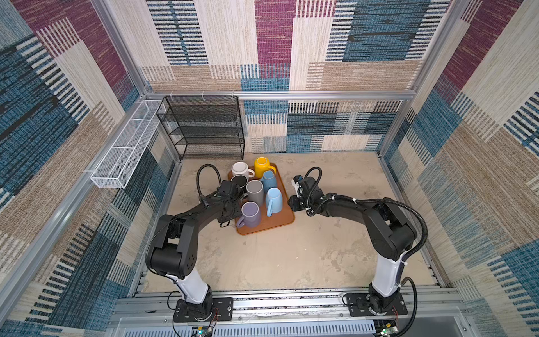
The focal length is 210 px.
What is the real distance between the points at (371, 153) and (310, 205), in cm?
70.6
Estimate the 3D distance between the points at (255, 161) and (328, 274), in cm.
59.8
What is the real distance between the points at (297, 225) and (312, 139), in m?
0.506
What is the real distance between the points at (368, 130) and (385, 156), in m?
0.206
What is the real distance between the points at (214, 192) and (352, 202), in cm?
47.4
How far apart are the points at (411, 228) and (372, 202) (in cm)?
10.5
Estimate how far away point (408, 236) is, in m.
0.520
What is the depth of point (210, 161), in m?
1.213
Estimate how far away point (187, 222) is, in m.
0.497
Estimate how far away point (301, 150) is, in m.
1.269
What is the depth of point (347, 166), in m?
1.185
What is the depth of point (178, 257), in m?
0.472
